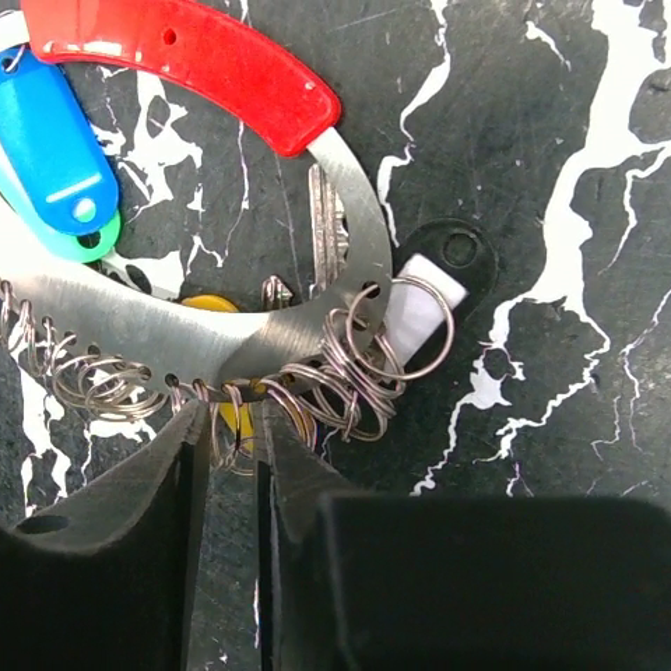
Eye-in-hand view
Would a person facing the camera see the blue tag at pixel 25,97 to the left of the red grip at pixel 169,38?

no

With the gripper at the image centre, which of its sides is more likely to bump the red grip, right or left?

left

